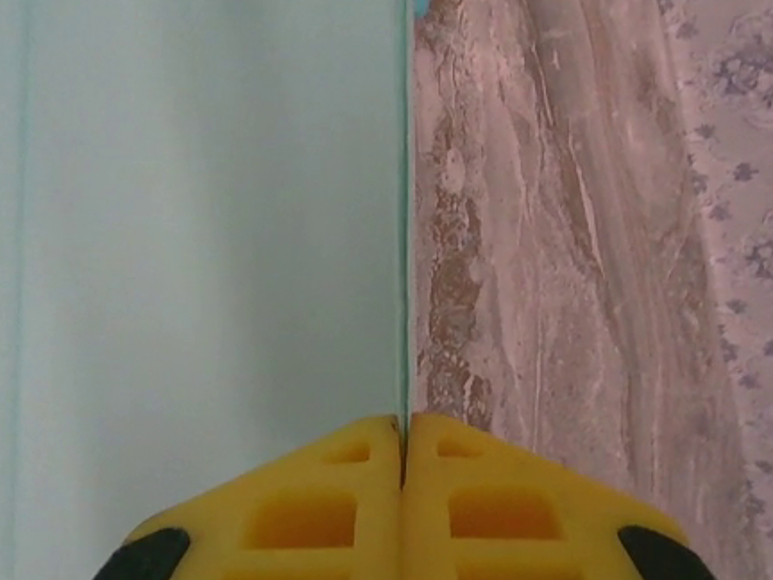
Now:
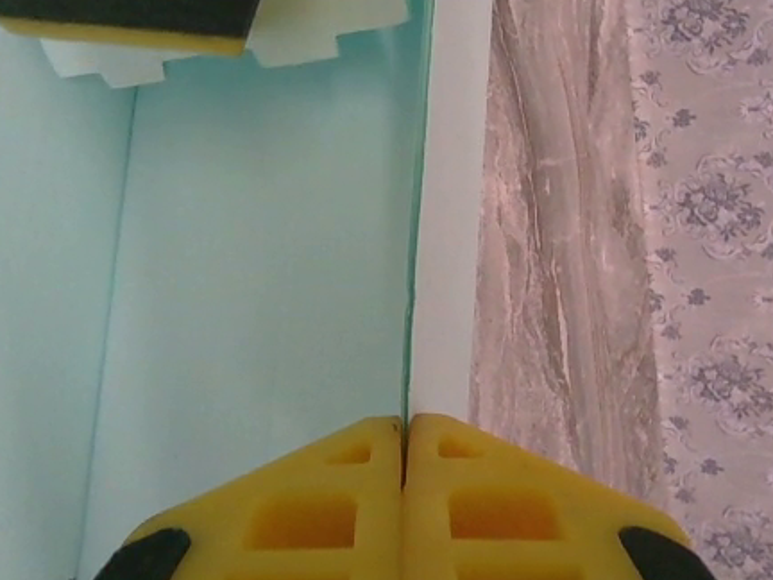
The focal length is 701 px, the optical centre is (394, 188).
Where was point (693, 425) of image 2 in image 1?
[751, 307]
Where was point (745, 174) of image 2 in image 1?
out of view
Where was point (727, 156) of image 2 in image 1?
[762, 14]
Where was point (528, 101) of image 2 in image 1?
out of view
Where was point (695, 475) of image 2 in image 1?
[758, 359]
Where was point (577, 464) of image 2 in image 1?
[617, 351]
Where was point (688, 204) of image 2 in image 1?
[724, 74]
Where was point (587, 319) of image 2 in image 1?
[617, 199]
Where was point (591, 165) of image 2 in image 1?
[606, 36]
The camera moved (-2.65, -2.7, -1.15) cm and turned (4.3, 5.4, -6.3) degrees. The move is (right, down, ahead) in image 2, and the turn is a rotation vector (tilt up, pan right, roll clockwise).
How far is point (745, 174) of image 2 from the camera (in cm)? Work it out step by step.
Same point in image 1: out of view, so can't triangulate
Estimated depth ≈ 41.8 cm
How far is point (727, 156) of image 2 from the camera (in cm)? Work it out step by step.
Same point in image 1: (762, 14)
Lens distortion: small
Without the rotation = (762, 14) rotated by (-4.3, -5.4, 6.3) degrees = (690, 110)
Disparity in y = 110 - 156 = -46 px
Pixels from centre = 110 - 188 = -78 px
Depth = (focal length * move down - pixels from centre * move ahead) / disparity = (701 * (-2.7) - (-78) * (-1.15)) / (-46) = (-1892.7 - 89.7) / (-46) = -1982.4 / (-46) = 43.1 cm
